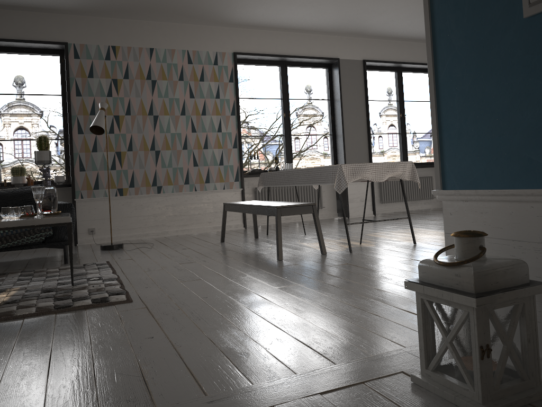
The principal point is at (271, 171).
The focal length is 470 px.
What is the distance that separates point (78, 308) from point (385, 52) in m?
6.85

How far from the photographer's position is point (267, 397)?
57.1 inches

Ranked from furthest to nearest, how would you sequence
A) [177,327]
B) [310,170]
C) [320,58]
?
[320,58], [310,170], [177,327]

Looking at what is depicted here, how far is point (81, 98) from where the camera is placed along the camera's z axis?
6.12m

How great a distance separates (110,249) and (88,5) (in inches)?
120

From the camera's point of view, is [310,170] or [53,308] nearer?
[53,308]

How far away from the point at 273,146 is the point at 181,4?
1381 inches

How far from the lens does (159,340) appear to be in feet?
6.75

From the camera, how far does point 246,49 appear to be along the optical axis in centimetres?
708

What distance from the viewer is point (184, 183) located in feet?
21.7

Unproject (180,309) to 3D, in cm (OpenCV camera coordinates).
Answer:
(-49, 75, 254)

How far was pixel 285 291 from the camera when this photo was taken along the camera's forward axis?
9.29 ft

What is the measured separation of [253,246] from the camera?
4954mm

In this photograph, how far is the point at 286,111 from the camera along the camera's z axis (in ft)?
24.7

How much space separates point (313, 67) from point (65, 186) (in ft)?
13.9

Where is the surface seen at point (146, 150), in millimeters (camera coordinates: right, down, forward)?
(-1710, -291, 6426)

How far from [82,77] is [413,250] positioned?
467cm

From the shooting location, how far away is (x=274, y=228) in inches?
262

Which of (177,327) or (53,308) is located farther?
(53,308)

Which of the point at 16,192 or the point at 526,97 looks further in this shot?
the point at 16,192

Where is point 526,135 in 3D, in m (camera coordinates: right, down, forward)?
(0.81, -0.11, 1.48)

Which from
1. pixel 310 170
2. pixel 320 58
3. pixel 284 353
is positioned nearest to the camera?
pixel 284 353

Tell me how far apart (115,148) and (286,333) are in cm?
484
